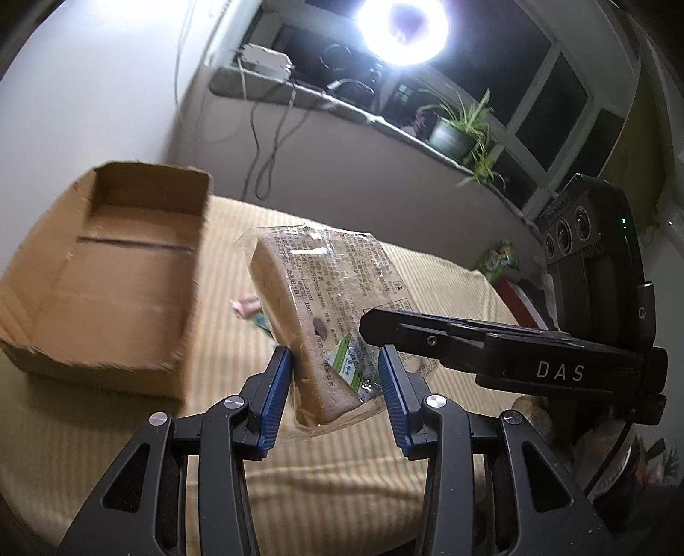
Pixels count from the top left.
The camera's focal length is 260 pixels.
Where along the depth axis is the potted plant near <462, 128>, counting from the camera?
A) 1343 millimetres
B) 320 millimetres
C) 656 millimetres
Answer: C
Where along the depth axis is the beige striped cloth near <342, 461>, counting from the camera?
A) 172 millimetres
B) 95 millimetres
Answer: A
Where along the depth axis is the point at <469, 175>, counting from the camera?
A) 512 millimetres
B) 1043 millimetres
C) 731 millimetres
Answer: C
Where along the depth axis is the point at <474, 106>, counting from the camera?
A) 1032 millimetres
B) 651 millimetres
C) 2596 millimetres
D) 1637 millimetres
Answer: B
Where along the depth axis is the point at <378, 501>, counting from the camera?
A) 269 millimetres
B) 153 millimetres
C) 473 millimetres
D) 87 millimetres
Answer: B
